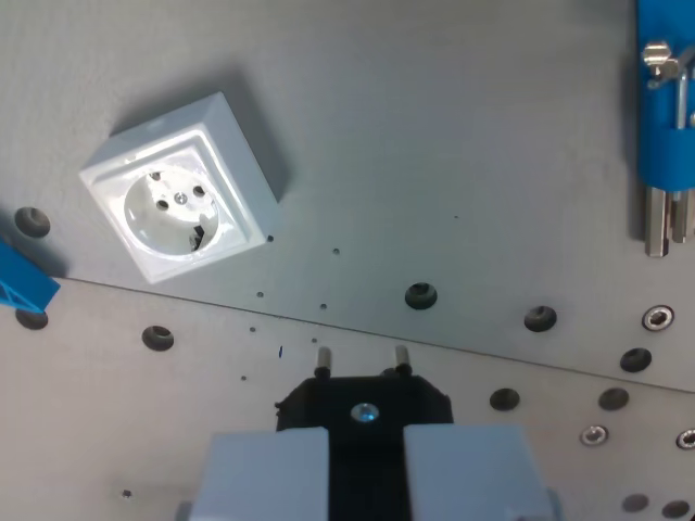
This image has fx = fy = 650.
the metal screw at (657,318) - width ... 17 mm
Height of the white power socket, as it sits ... 53 mm
